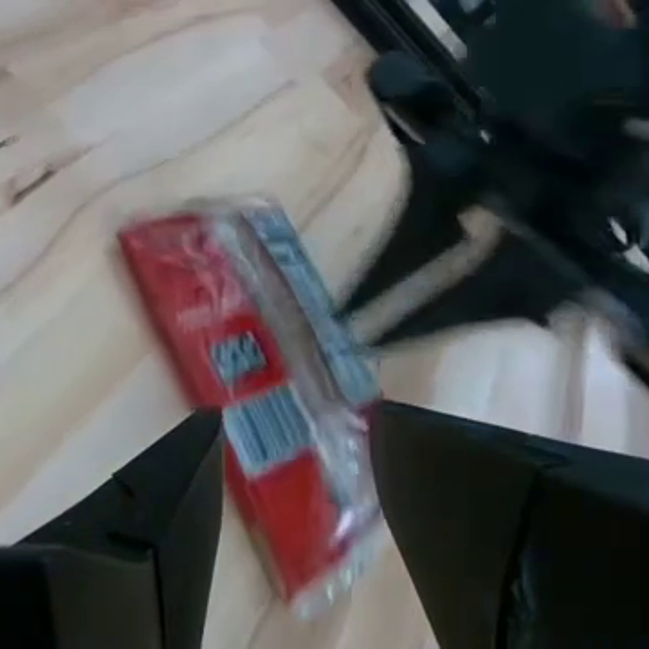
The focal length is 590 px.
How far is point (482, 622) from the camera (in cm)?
6.4
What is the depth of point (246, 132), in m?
0.35
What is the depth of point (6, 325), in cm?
21.4
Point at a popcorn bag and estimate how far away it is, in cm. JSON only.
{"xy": [262, 348], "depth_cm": 25.9}
